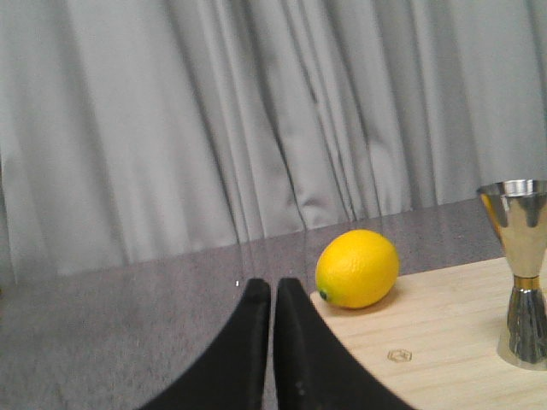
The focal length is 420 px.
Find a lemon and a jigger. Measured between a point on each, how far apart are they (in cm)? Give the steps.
Lemon: at (357, 265), depth ≈ 36.4 cm
Jigger: at (515, 204), depth ≈ 25.4 cm
Difference in the image plane ≈ 9.2 cm
Depth difference = 36.4 - 25.4 = 11.0 cm
Distance = √(difference in the image plane² + depth difference²) = √(9.2² + 11.0²) = 14.3 cm
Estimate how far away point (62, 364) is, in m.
0.413
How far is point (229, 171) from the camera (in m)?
0.743
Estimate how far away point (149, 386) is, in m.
0.352
